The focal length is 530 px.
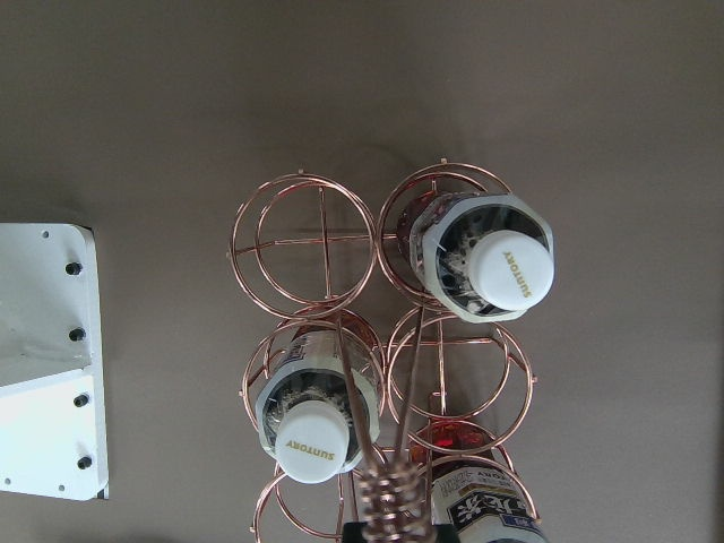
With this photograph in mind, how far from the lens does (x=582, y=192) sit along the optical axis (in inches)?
15.63

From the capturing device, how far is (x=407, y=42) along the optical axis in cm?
40.8

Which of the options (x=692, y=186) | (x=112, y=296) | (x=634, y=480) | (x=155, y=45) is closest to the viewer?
(x=692, y=186)

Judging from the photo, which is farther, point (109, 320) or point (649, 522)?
point (109, 320)

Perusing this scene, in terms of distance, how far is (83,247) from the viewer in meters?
0.461

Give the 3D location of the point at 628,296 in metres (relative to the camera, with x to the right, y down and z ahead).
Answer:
(0.202, 0.017, 0.399)

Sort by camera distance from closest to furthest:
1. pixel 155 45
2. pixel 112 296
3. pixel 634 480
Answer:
pixel 634 480 < pixel 155 45 < pixel 112 296

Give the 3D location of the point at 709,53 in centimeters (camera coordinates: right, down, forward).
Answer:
(24.7, -15.8, 37.2)

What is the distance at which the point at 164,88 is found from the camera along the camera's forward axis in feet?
1.469

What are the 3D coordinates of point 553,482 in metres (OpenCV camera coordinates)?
(0.154, 0.168, 0.423)

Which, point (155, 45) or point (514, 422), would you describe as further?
point (155, 45)

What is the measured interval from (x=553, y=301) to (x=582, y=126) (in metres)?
0.134

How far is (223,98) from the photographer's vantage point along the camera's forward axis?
0.439m

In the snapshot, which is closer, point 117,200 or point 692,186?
point 692,186

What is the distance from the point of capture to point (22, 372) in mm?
437

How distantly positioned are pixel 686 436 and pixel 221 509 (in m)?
0.396

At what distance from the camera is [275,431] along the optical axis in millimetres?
244

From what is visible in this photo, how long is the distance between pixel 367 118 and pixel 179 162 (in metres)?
0.167

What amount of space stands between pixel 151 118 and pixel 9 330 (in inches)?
9.22

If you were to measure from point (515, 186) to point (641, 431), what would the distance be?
21.4 cm

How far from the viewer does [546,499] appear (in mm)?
426

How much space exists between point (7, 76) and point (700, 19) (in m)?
0.572

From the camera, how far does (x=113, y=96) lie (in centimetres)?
45.7
